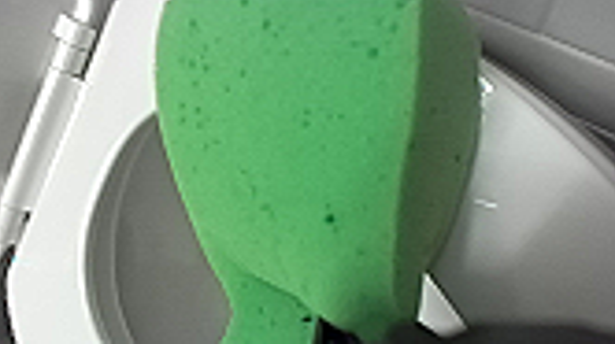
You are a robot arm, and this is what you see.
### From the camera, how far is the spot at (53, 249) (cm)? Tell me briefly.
Its depth is about 28cm.

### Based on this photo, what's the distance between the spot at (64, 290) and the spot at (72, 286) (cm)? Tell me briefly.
Straight line: 1cm.

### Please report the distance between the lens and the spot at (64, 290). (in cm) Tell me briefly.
That's 27cm.

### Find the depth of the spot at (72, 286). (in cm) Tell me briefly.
About 27cm.

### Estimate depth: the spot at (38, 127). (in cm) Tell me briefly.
The depth is 27cm.

